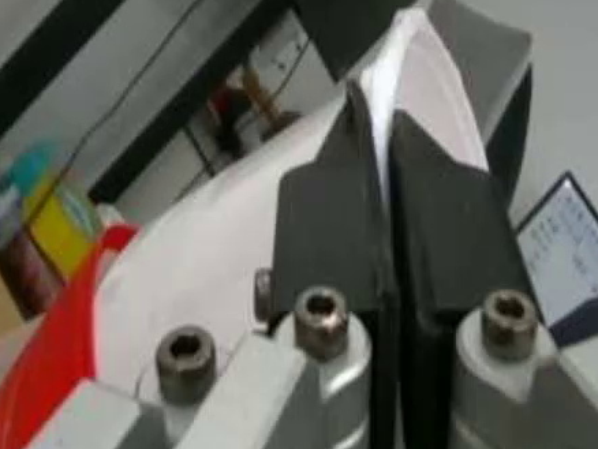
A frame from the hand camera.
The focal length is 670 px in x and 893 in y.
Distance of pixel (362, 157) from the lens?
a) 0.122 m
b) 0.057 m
a
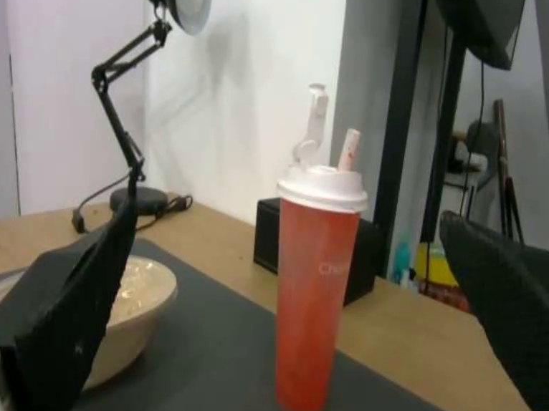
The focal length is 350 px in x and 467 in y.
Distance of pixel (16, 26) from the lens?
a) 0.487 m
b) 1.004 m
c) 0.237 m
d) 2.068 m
b
